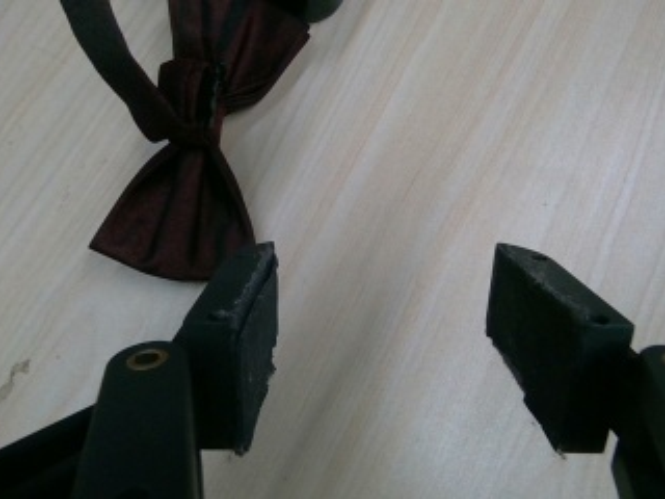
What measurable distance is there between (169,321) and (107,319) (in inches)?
0.94

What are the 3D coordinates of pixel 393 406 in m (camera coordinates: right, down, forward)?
(0.023, 0.059, 0.169)

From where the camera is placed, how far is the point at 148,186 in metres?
0.171

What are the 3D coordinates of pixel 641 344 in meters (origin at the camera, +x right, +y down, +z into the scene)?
(0.121, 0.037, 0.173)

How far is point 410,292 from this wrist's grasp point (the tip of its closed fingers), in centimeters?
6.6

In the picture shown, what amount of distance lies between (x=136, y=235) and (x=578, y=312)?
0.483ft

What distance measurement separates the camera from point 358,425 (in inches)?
6.60

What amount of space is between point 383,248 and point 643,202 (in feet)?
0.363

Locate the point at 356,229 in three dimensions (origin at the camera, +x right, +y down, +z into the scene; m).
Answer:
(0.010, -0.008, 0.181)

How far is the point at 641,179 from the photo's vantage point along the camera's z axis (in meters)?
0.184

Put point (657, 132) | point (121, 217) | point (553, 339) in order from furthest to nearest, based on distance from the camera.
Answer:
point (657, 132) > point (121, 217) > point (553, 339)

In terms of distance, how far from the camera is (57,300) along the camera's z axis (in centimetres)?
17.6

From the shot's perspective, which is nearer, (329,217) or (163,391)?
(163,391)

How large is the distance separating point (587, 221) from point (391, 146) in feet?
0.282

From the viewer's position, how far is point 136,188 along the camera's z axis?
169 mm

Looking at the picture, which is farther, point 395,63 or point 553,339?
point 395,63

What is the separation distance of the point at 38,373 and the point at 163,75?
11.9cm

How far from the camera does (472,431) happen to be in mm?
167

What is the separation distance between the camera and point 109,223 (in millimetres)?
167

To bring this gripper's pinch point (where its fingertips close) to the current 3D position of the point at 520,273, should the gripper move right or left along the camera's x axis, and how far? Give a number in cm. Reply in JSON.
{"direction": "right", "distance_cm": 2.4}

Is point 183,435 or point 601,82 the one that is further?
point 601,82

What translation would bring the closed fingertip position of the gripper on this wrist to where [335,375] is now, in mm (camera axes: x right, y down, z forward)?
(-12, 40, 58)

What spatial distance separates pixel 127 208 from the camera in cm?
16.9

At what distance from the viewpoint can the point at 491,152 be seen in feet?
0.612

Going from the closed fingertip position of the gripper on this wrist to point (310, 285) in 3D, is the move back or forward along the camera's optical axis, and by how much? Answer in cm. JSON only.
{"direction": "forward", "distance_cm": 6.4}

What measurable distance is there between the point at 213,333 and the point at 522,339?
5.8 cm

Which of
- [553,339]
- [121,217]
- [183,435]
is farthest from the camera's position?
[121,217]
